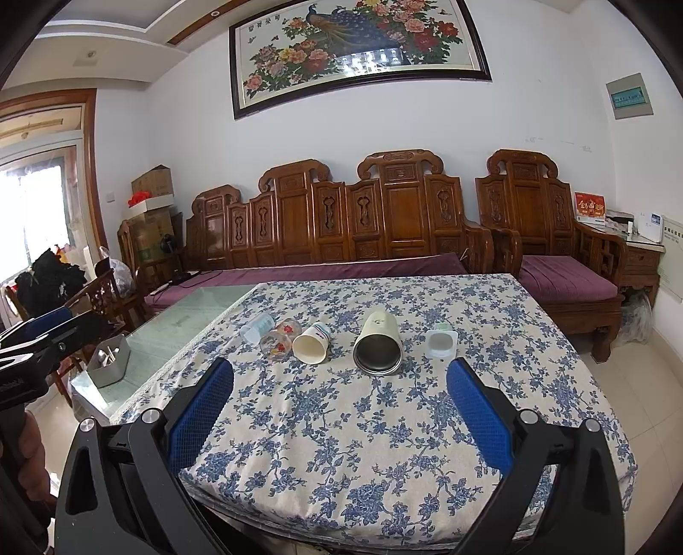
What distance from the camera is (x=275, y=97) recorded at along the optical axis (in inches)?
57.20

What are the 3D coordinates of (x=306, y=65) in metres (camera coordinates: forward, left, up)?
(1.316, 0.231, 1.535)

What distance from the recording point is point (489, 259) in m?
0.897

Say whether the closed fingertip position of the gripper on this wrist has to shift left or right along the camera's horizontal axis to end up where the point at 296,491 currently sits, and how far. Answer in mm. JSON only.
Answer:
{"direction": "left", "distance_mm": 58}

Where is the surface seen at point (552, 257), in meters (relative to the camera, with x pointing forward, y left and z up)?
(1.163, -1.245, 0.180)

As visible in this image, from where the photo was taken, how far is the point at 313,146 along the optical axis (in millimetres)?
1555

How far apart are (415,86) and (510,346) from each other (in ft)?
5.217

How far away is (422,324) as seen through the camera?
624 mm

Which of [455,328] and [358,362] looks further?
[455,328]

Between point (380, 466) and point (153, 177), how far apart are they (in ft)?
8.262

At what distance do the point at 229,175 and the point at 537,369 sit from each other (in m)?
2.131

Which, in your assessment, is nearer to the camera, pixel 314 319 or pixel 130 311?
pixel 314 319

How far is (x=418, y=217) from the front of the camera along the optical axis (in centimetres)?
147.1

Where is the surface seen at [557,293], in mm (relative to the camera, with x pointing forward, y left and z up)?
(803, -890, -25)

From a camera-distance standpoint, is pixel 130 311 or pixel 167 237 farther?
pixel 167 237

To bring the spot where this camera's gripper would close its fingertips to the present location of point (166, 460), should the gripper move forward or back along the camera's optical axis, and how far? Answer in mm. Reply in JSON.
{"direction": "back", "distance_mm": 76}

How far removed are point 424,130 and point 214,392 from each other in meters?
1.706

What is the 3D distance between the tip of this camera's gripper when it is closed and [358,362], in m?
0.368

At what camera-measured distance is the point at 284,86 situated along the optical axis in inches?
55.35

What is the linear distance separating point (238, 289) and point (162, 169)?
175.7 centimetres

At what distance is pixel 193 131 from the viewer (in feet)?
5.578

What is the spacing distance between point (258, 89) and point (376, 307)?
181.0 cm

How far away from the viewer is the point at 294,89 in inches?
55.34

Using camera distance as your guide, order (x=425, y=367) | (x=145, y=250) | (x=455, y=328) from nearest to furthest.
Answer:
(x=425, y=367) → (x=455, y=328) → (x=145, y=250)

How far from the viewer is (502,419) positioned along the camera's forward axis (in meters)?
0.066

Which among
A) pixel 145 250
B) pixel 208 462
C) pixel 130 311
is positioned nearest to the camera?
pixel 208 462

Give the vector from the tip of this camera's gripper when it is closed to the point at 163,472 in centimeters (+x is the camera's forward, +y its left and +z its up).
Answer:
(-8.6, 4.7, -1.2)
